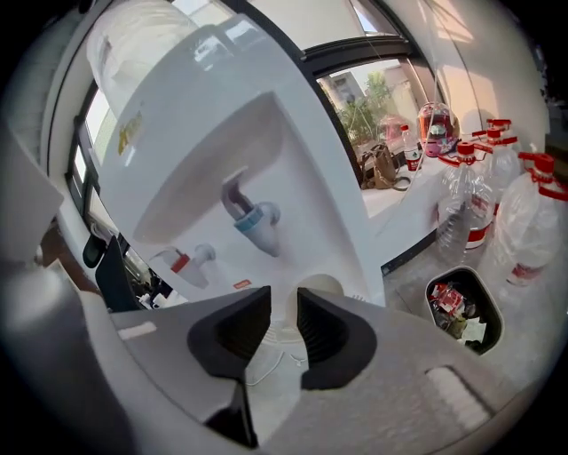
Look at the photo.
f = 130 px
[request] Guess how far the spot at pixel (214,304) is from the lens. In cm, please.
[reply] It's roughly 6.3 cm from the lens.
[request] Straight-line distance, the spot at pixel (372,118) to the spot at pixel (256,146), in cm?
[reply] Estimated: 121.7 cm.
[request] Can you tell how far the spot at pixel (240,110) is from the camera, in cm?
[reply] It's 7.4 cm away.
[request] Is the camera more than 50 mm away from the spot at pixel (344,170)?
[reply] yes
